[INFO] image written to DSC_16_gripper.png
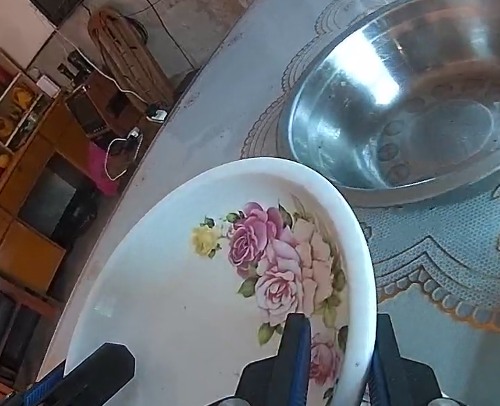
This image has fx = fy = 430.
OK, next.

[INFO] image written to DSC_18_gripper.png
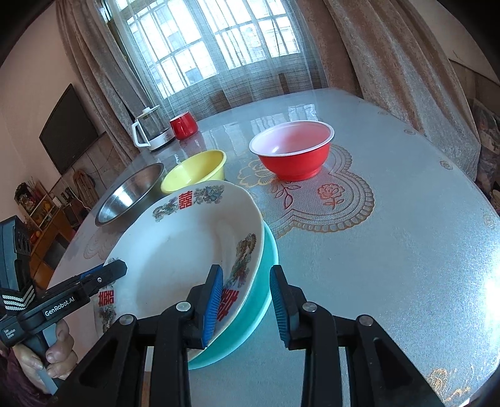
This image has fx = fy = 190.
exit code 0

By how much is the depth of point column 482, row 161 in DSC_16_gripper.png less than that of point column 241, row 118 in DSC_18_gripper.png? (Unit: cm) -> 42.9 centimetres.
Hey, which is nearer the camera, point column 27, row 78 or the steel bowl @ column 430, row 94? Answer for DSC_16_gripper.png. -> The steel bowl @ column 430, row 94.
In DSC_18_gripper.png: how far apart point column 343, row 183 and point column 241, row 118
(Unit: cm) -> 47.8 centimetres.
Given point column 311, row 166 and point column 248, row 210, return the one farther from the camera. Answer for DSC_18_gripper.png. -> Point column 311, row 166.
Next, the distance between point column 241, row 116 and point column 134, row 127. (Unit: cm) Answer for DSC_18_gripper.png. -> 41.2 centimetres.
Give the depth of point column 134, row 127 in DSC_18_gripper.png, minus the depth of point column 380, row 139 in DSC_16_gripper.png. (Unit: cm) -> 32.0 centimetres.
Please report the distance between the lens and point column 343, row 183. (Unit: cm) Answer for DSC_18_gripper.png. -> 21.5 centimetres.
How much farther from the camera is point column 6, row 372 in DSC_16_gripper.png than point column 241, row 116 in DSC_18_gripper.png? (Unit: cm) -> 182.0 centimetres.
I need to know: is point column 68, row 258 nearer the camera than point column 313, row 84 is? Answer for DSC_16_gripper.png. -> No.
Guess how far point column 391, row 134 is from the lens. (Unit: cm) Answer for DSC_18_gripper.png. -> 25.9 centimetres.
